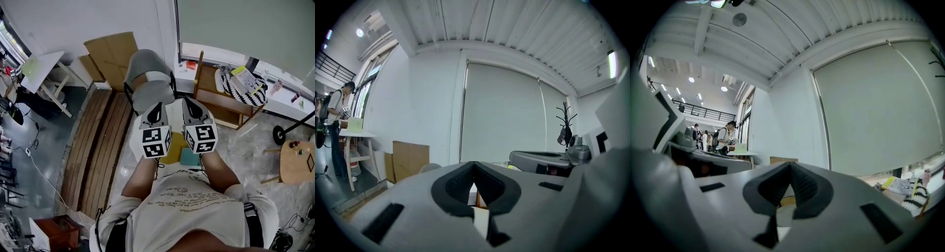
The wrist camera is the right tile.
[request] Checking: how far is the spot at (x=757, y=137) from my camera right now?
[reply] approx. 191.9 centimeters
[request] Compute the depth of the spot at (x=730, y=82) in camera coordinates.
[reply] approx. 416.9 centimeters
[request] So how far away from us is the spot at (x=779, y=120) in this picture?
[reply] approx. 137.6 centimeters
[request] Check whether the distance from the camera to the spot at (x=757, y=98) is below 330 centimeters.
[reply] yes
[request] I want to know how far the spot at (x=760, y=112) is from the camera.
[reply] approx. 204.4 centimeters
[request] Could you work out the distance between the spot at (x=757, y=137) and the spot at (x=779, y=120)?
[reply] approx. 96.9 centimeters
